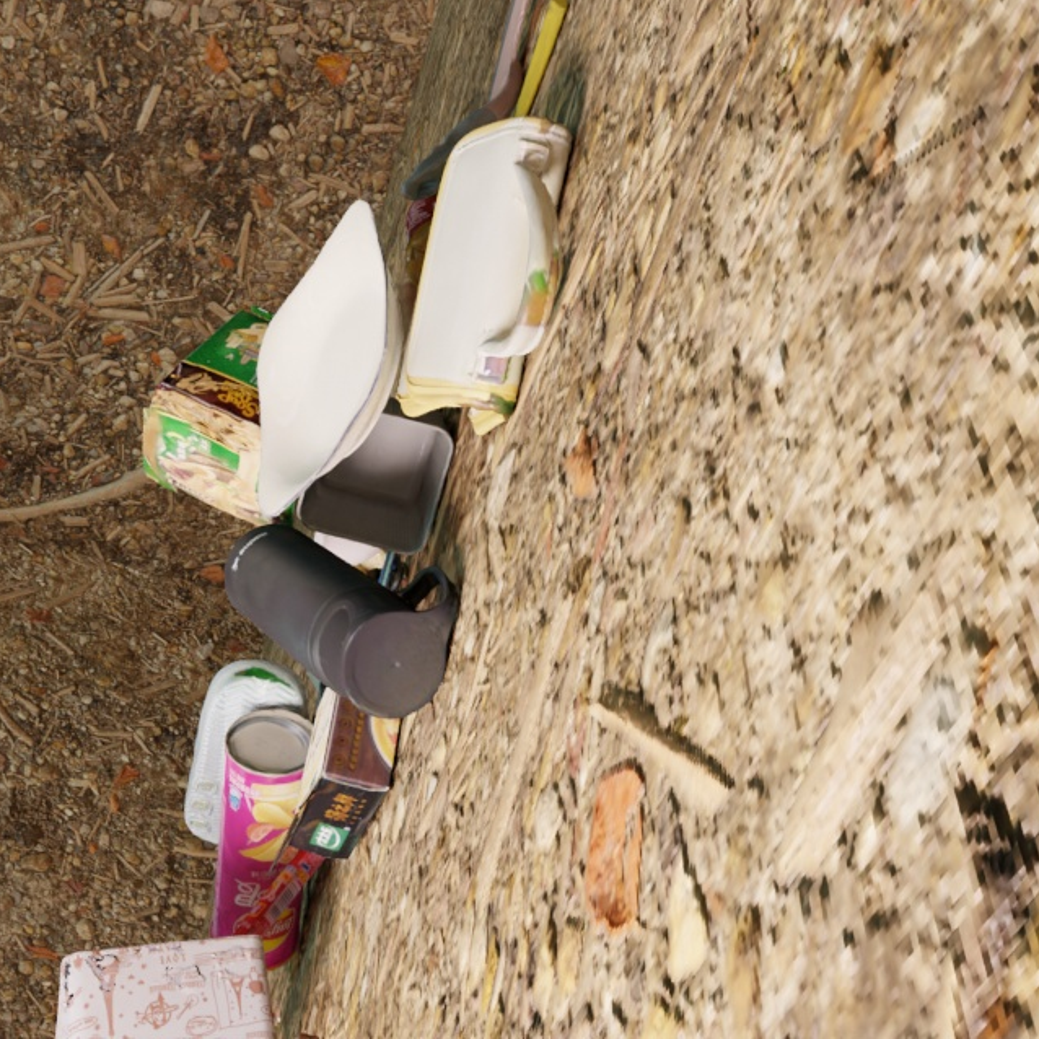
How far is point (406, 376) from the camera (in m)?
1.146
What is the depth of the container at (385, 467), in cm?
103.8
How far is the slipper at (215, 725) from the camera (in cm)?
118.9
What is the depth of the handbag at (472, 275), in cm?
80.0
